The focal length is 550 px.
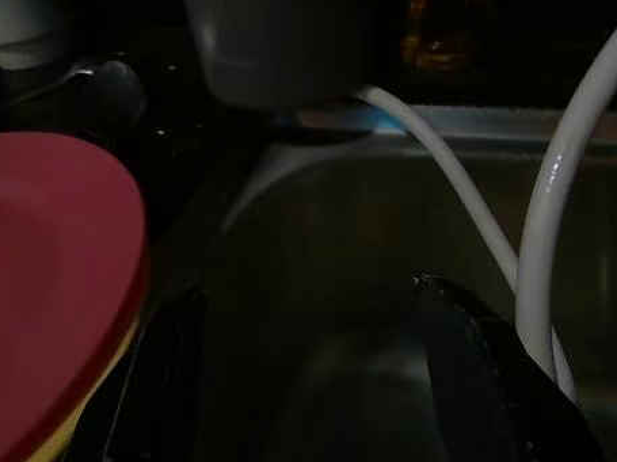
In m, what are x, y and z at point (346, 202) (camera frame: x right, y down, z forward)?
(0.022, -0.017, 0.324)

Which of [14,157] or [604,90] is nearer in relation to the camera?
[604,90]

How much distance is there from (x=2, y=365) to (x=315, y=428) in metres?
0.251

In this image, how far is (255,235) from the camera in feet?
1.016

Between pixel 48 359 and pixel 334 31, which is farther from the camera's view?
pixel 334 31

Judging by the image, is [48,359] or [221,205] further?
[221,205]

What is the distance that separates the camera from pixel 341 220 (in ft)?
1.077

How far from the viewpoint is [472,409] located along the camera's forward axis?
84mm

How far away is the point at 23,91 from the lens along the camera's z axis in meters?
0.397

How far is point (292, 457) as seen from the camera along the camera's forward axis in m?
0.364

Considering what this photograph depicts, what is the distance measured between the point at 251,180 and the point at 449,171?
10.9cm

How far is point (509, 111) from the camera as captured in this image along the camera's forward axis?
30.7 centimetres

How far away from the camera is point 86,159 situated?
23.7 centimetres

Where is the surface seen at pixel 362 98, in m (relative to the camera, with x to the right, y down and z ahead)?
(0.031, -0.077, 0.317)

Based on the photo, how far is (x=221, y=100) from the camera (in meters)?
0.314

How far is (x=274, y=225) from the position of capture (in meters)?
0.317

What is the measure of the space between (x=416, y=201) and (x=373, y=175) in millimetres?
29

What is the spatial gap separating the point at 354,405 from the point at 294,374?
4.8 cm

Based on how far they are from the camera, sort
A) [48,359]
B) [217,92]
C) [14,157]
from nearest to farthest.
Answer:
[48,359] < [14,157] < [217,92]

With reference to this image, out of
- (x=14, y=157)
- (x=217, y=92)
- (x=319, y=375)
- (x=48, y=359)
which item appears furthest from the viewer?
(x=319, y=375)

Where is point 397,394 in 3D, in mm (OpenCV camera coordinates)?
(62, 114, 391)

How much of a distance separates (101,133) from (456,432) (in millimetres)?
277

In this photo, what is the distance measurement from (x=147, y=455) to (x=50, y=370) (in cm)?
10.6
